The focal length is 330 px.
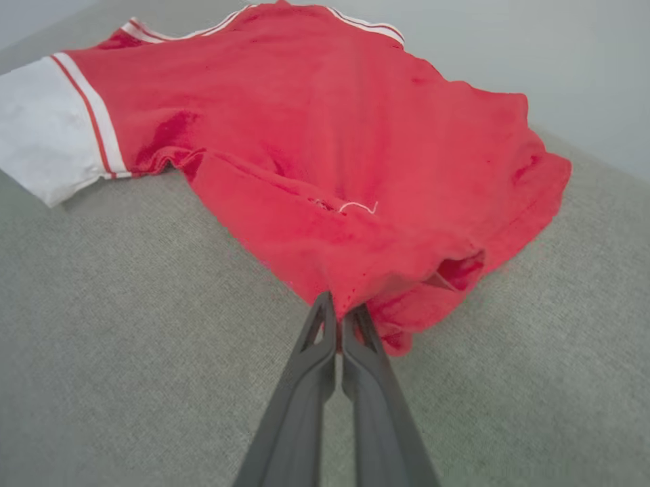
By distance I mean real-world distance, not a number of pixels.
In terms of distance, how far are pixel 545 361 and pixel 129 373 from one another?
9.19 inches

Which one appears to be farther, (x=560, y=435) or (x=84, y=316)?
(x=84, y=316)

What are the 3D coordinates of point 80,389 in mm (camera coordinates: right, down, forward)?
(-144, 86, 191)

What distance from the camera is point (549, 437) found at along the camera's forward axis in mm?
148

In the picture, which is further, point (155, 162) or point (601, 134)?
point (601, 134)

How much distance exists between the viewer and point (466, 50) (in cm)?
45.6

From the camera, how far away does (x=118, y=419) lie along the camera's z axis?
7.05 inches

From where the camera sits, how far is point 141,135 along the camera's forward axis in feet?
0.852

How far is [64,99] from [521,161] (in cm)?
34.9

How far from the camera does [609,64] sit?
0.373 metres

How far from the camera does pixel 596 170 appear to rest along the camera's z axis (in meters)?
0.260

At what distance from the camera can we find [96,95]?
27.9 cm

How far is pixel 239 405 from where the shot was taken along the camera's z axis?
173 millimetres

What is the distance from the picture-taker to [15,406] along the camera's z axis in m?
0.194

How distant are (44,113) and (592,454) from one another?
41.5 cm

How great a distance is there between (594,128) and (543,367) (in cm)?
39.4

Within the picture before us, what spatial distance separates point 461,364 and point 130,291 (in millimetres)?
209

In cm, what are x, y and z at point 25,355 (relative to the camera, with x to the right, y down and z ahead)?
(-19.3, 7.2, 20.9)

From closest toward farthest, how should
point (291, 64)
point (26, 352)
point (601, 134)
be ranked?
point (26, 352) → point (291, 64) → point (601, 134)

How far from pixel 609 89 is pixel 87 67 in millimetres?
549

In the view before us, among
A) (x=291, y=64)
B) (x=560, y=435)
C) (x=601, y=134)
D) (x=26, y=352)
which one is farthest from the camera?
(x=601, y=134)

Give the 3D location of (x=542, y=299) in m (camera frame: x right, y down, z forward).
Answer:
(0.128, 0.033, 0.188)

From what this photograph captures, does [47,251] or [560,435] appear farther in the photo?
[47,251]
